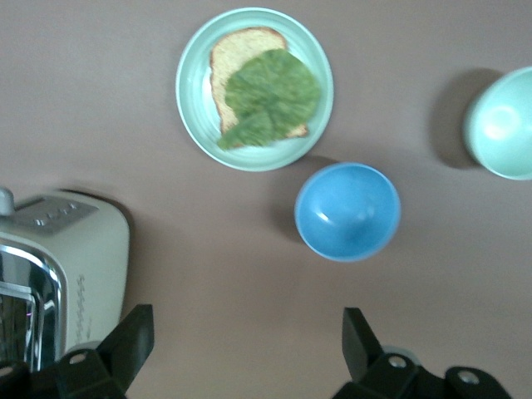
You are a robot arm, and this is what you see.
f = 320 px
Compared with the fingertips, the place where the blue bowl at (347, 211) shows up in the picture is higher.
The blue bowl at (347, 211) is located 13in from the end effector's fingertips.
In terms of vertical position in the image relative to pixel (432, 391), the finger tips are further up.
